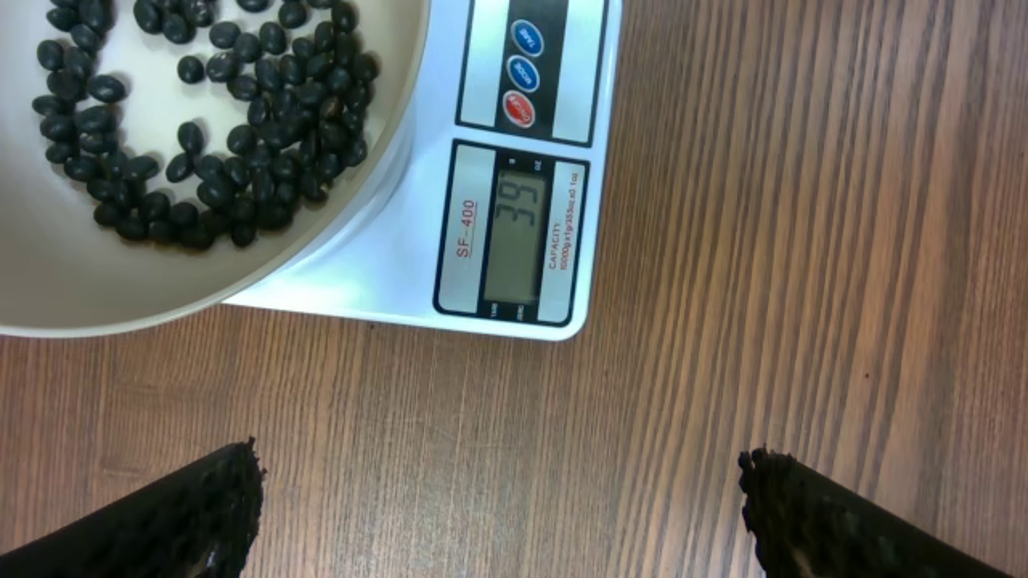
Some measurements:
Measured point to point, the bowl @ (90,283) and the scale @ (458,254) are 0.115 m apart.
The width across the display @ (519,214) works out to 0.019 m.
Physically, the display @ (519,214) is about 0.051 m in length.
